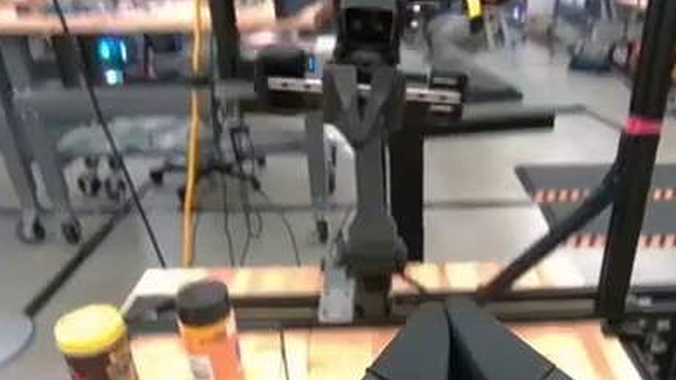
How far is point (x=405, y=223) from where the picture was taken?

1.23 metres

Distance of point (x=332, y=109) from the lens?

0.49 metres

Please give distance of point (x=118, y=213) from point (x=405, y=223).

2.15 metres

i need the depth for point (x=25, y=325)

2.12 metres

Point (x=312, y=320) is how far from the camera?

0.85 metres

